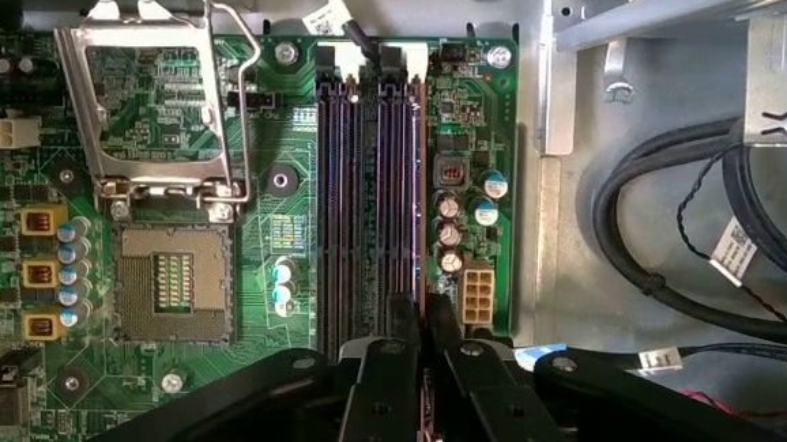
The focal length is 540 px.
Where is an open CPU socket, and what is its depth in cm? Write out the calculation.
Pixel: (172, 280)
Edges: (116, 282), (230, 282)
Size in the image = 230 - 116 = 114 px
True size ≈ 4.0 cm
Distance from the camera = focal length × true size / size in the image = 540 × 4.0 / 114 = 18.9 cm
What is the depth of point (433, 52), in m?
0.180
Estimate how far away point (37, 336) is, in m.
0.181
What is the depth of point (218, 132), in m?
0.168
